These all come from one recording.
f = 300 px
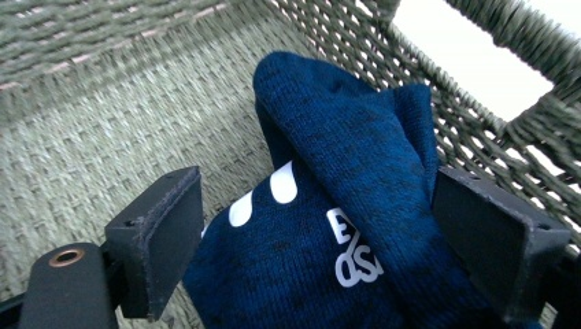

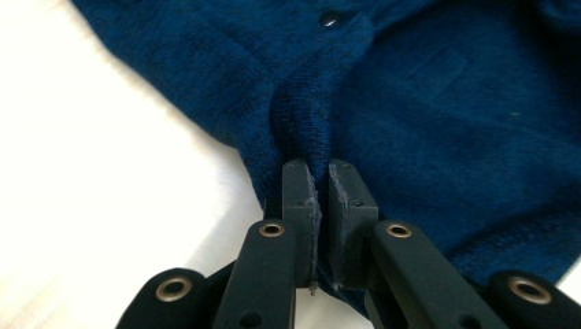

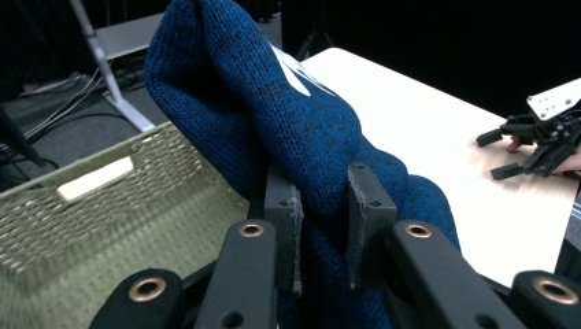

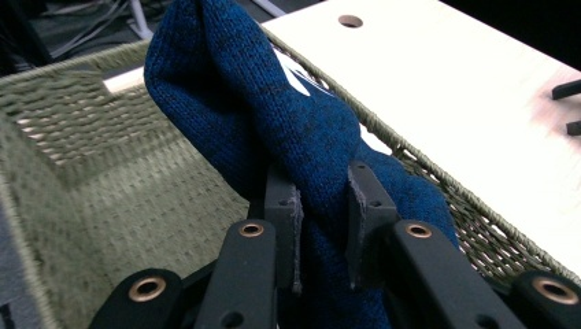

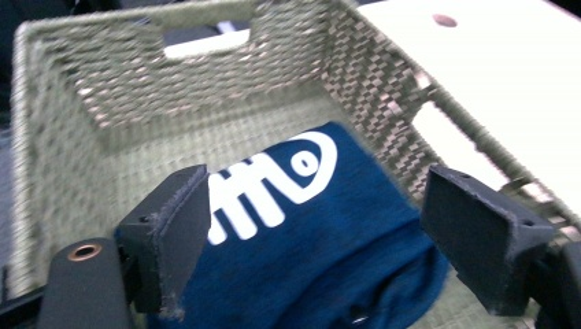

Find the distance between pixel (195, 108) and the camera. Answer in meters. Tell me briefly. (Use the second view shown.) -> Maybe 0.149 meters.
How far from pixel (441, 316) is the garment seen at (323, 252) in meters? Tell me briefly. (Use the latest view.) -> 0.119 meters
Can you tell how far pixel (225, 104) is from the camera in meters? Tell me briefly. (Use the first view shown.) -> I'd say 0.226 meters.
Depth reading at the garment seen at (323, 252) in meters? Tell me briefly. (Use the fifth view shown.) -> The depth is 0.200 meters.
